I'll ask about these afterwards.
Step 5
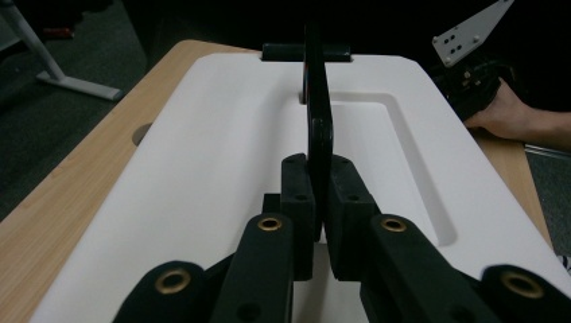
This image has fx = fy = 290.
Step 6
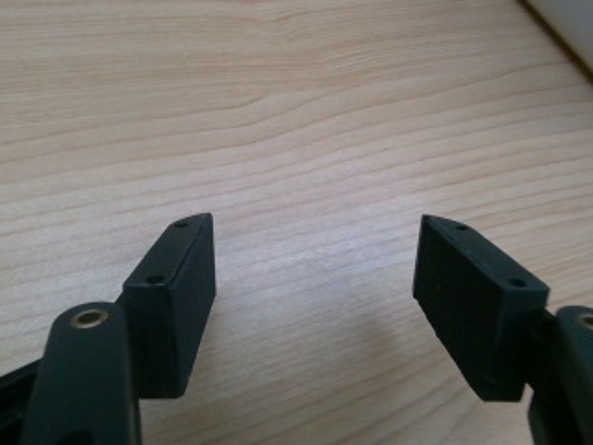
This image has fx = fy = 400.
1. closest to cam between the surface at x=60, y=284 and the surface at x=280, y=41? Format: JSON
{"answer": "surface at x=60, y=284"}
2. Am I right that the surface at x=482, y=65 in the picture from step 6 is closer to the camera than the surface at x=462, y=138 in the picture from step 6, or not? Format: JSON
{"answer": false}
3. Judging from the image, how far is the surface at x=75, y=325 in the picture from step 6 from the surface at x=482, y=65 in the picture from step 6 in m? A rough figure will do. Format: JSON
{"answer_m": 0.2}
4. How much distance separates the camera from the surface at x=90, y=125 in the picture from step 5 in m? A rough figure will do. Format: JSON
{"answer_m": 1.3}
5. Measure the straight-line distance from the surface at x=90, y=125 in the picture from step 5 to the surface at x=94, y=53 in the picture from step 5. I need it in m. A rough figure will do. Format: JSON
{"answer_m": 0.7}
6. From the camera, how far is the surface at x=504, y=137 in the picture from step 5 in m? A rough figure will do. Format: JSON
{"answer_m": 0.4}
